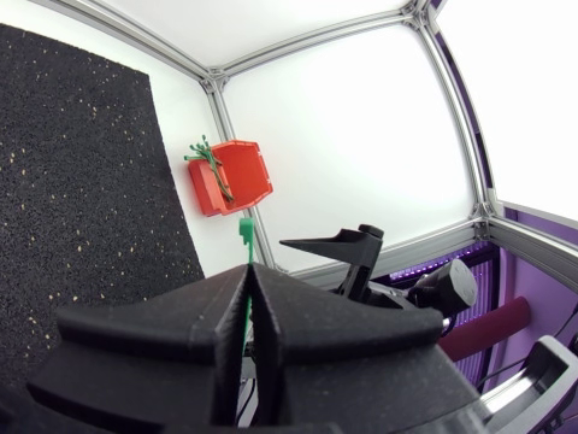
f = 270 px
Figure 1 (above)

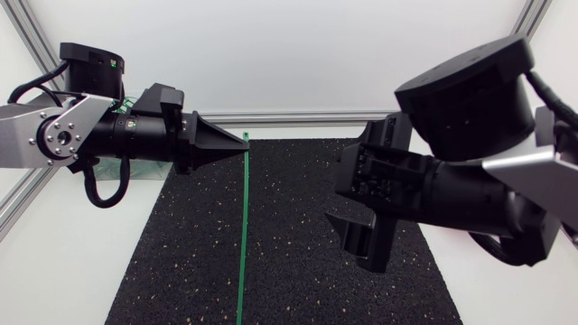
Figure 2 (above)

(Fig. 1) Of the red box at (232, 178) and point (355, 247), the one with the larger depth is the red box at (232, 178).
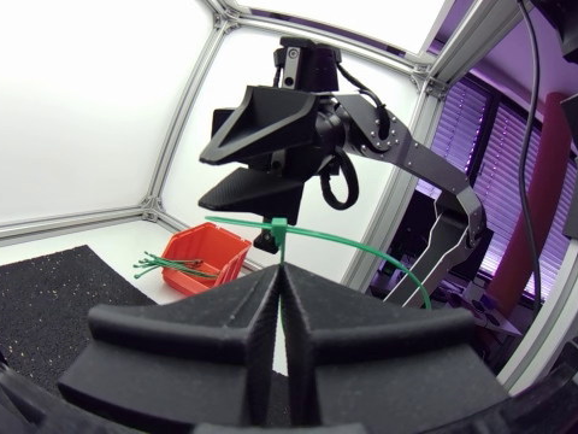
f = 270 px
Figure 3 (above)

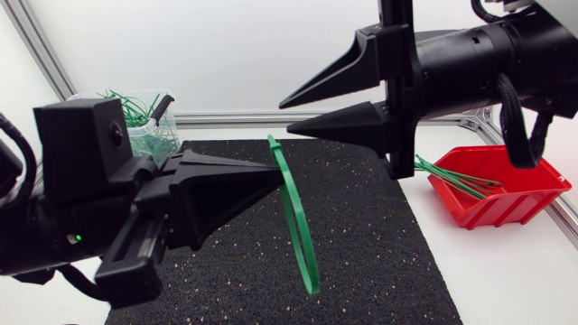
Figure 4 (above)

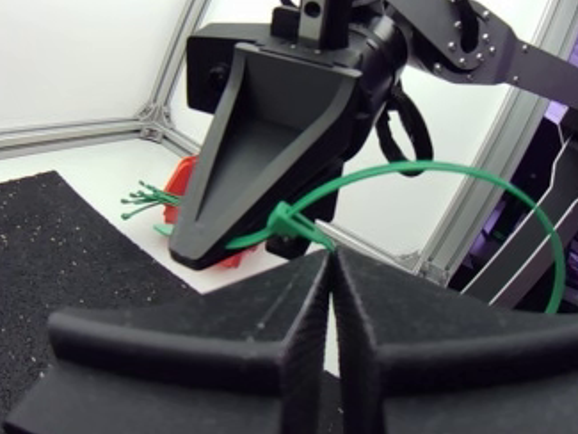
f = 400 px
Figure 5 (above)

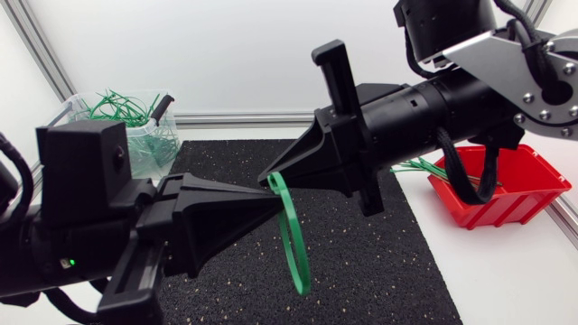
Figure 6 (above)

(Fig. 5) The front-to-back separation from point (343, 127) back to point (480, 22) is 7.9 centimeters.
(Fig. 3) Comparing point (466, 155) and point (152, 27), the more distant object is point (466, 155).
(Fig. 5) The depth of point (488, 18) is 21.7 centimeters.
